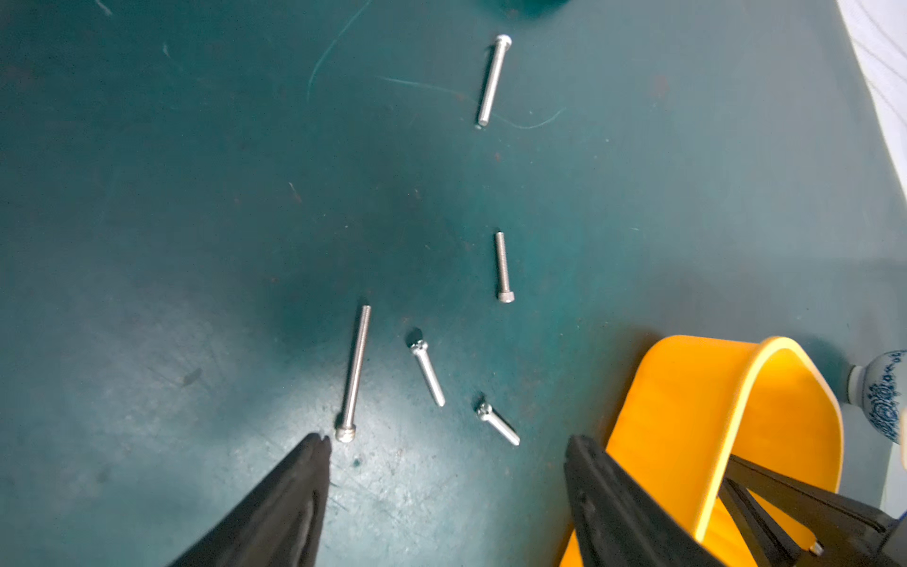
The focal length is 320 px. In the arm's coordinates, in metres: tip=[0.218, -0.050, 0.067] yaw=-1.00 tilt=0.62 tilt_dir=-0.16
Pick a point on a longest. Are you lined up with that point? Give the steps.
Longest: at (353, 373)
Going straight down, the gripper lands at: (396, 388)
Error right in the image: about -0.020 m
Error up in the image: about 0.010 m
Image right, in the arm's axes = (cos(yaw), sin(yaw)) = (cos(-1.00), sin(-1.00)) = (0.540, -0.841)
Image up, in the arm's axes = (-sin(yaw), cos(yaw)) = (0.841, 0.540)
Move = error right * image right + error up * image up = -0.020 * (0.540, -0.841) + 0.010 * (0.841, 0.540) = (-0.002, 0.022) m
Target = tip + move = (0.218, -0.050) + (-0.002, 0.022) = (0.216, -0.028) m
Length of the move = sqrt((-0.002)^2 + 0.022^2) = 0.022 m
Lined up (within 0.02 m)? 0.022 >= 0.02, so no
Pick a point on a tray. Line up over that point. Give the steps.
Tray: at (688, 393)
Going straight down, the gripper lands at: (396, 388)
Error right in the image: about 0.159 m
Error up in the image: about -0.014 m
Image right, in the arm's axes = (cos(yaw), sin(yaw)) = (cos(-1.00), sin(-1.00)) = (0.540, -0.841)
Image up, in the arm's axes = (-sin(yaw), cos(yaw)) = (0.841, 0.540)
Move = error right * image right + error up * image up = 0.159 * (0.540, -0.841) + (-0.014) * (0.841, 0.540) = (0.074, -0.141) m
Target = tip + move = (0.218, -0.050) + (0.074, -0.141) = (0.292, -0.191) m
Length of the move = sqrt(0.074^2 + (-0.141)^2) = 0.159 m
Lined up before the move (within 0.02 m)? 0.159 >= 0.02, so no
